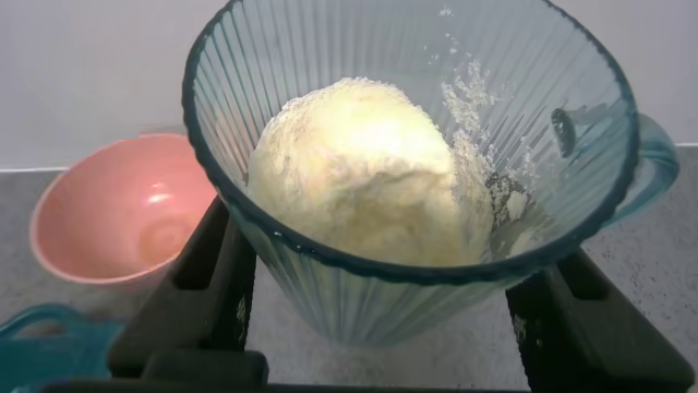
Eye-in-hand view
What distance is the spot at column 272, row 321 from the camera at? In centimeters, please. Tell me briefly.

Close to 30.1cm.

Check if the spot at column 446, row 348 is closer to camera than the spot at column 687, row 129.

Yes.

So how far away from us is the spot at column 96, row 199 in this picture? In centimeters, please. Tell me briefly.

Depth: 31.2cm.

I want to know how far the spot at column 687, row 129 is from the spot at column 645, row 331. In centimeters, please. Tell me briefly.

About 50.1cm apart.

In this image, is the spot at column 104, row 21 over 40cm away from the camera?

No.

